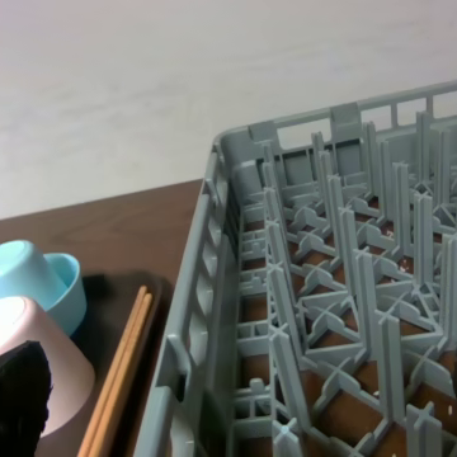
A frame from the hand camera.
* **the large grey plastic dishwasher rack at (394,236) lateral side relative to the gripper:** right
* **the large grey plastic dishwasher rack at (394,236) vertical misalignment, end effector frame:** down 9.4 centimetres
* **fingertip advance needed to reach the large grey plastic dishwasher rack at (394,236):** 26.9 centimetres
